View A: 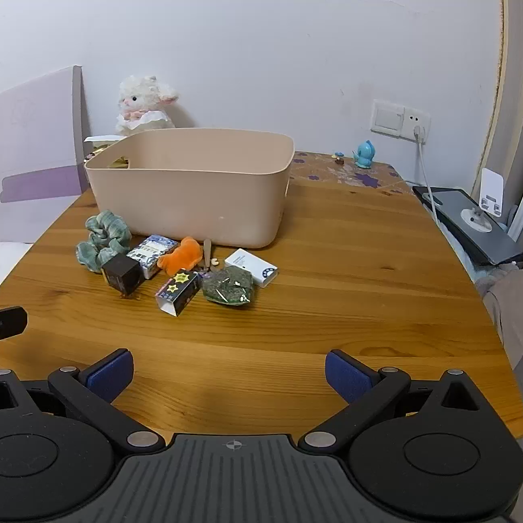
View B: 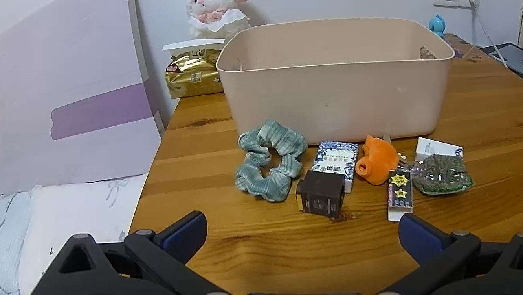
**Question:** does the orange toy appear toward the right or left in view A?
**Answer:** Left

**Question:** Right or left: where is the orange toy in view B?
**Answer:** Right

